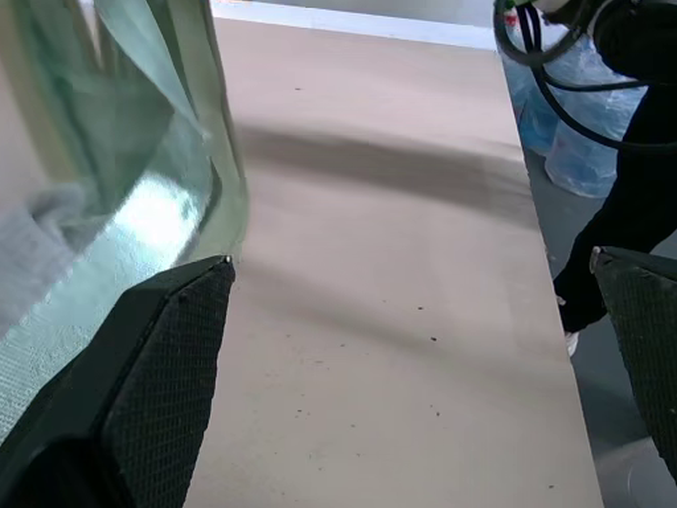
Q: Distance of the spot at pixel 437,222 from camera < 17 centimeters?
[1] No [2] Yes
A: 1
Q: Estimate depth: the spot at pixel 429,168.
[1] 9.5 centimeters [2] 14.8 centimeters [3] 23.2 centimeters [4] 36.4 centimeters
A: 4
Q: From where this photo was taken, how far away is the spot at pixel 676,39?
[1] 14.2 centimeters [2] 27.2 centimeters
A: 2
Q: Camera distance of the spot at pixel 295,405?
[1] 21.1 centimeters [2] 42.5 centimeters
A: 1
